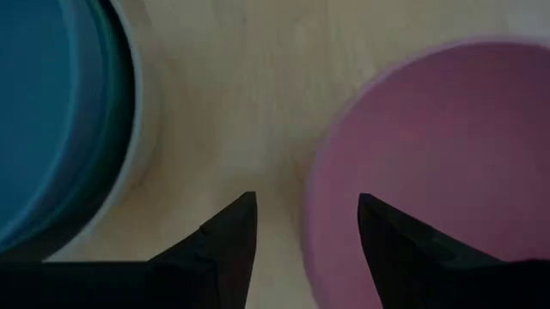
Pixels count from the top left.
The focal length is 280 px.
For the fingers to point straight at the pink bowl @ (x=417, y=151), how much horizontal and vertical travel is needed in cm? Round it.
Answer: Right: 7 cm / up: 0 cm
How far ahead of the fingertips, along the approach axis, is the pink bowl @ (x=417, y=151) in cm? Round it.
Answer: About 6 cm
